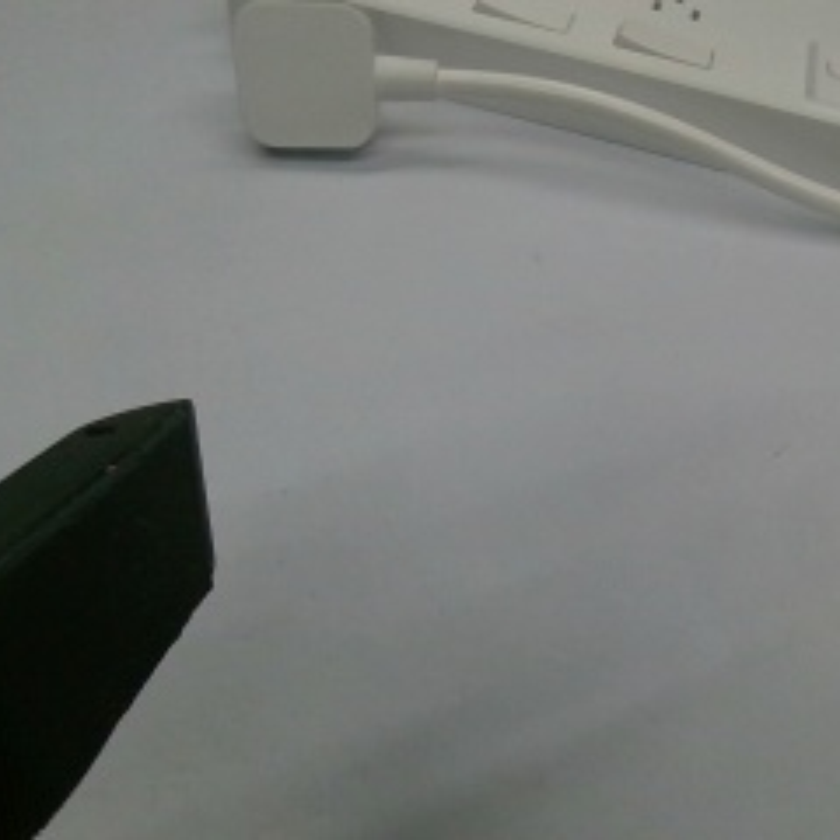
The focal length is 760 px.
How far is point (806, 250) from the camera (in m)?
0.22
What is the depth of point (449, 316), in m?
0.18
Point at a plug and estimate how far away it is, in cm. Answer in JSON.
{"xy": [306, 71], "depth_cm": 20.0}
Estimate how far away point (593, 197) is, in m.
0.22
